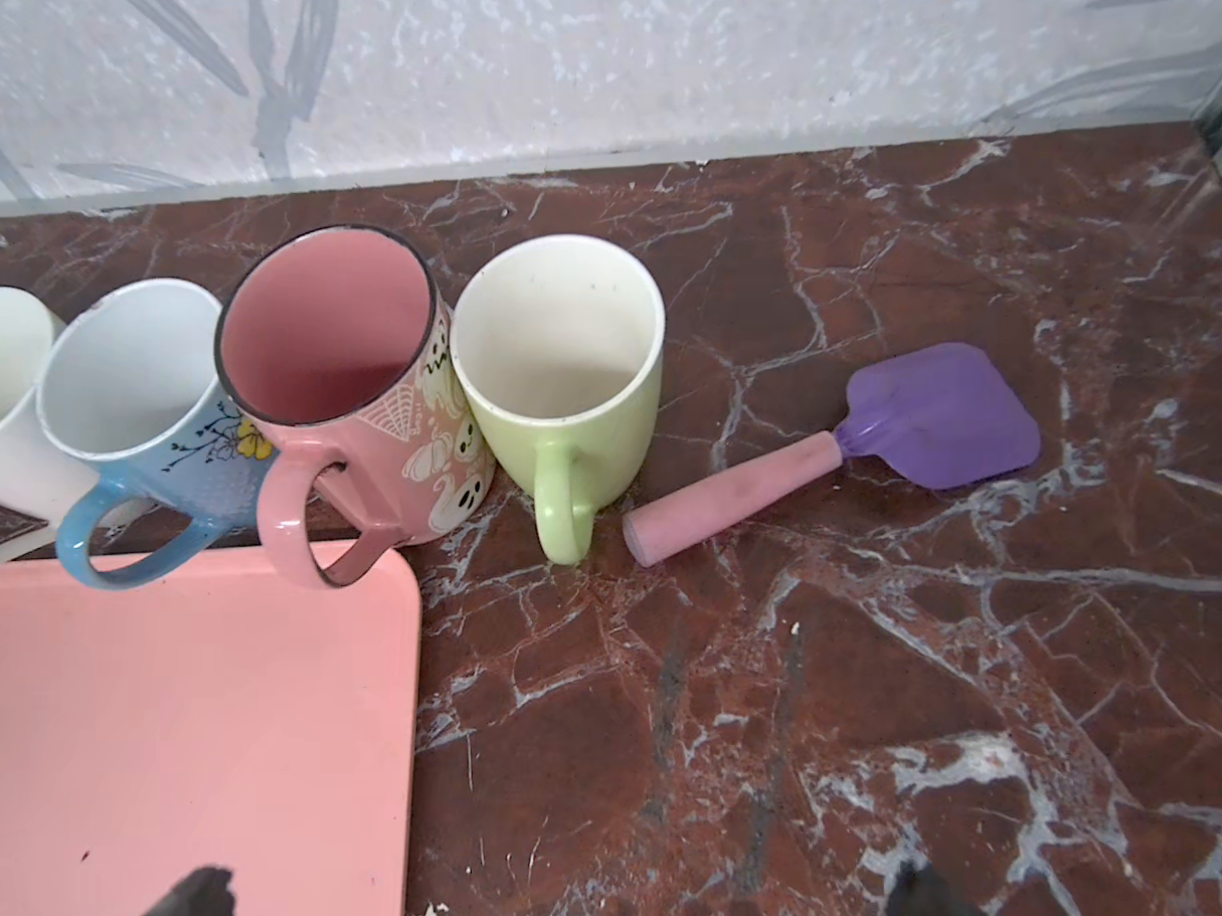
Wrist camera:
Q1. Does a leftward nudge carry the toy shovel at (936, 413) toward the centre or away from the centre of the image?
A1. Toward the centre

Q2. Suppose a straight sweep across the picture passes the toy shovel at (936, 413) and then the pink mug at (333, 329). Does it end on the left or right side?
A2. Left

